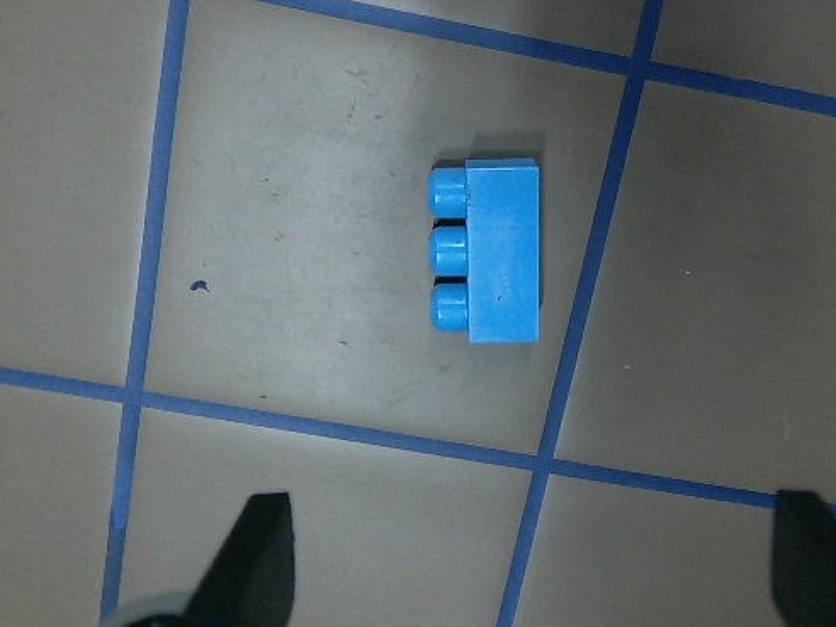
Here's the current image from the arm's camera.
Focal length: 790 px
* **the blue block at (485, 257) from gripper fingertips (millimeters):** 252
